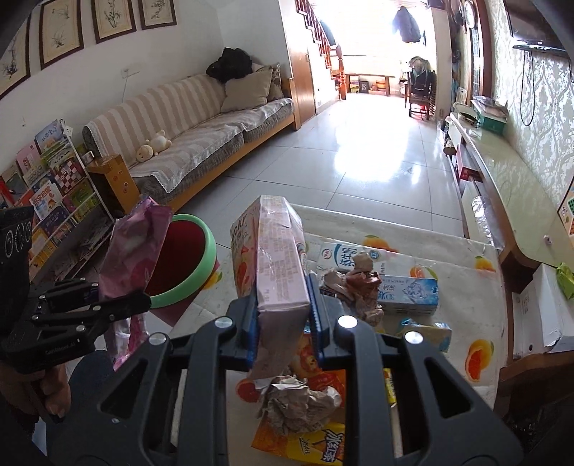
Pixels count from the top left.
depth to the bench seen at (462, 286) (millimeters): 277
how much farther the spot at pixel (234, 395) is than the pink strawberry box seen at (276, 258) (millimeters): 110
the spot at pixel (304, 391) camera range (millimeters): 155
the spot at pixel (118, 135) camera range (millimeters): 1094
